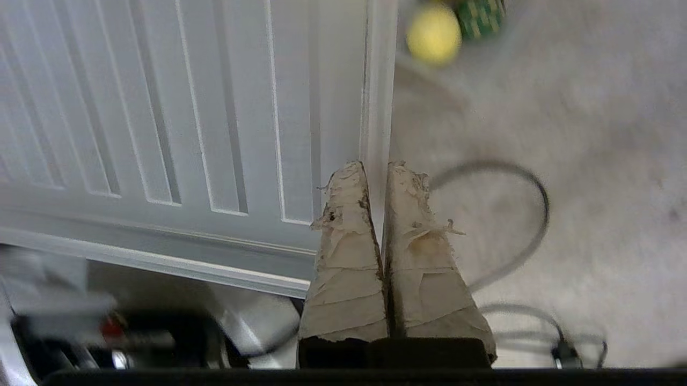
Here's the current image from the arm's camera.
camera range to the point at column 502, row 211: 576mm
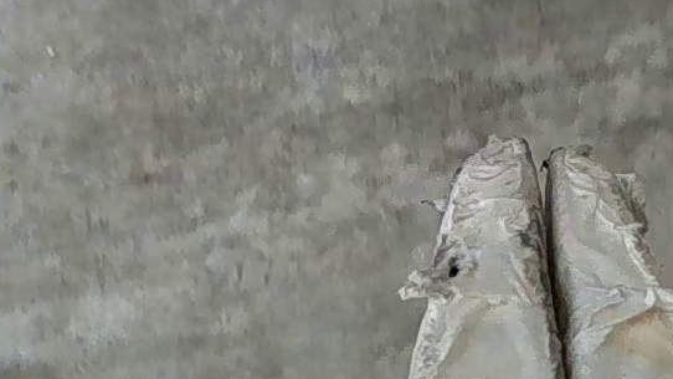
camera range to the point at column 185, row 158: 722mm
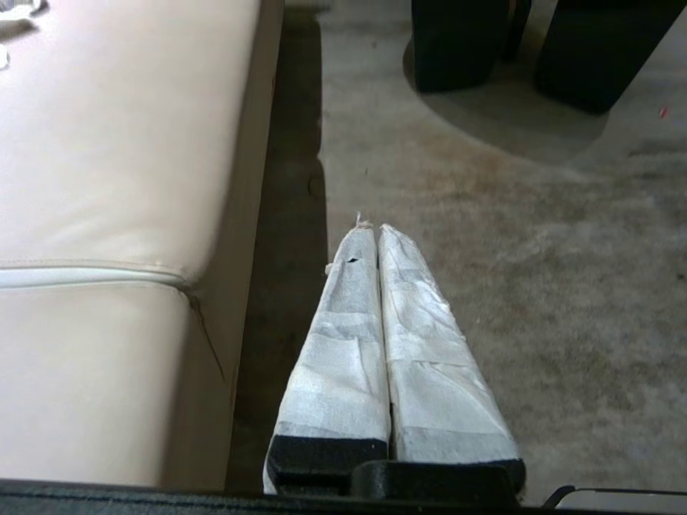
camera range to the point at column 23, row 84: 594mm
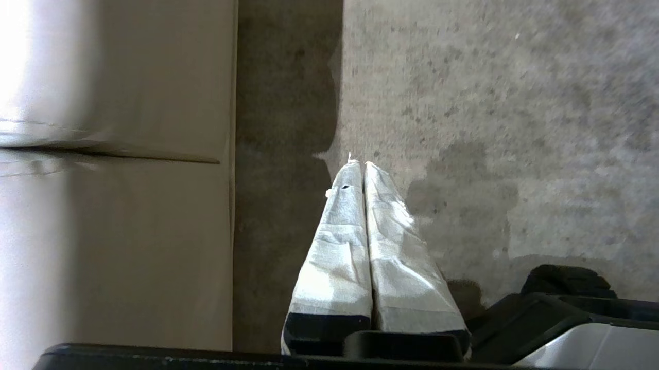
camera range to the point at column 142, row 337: 214mm
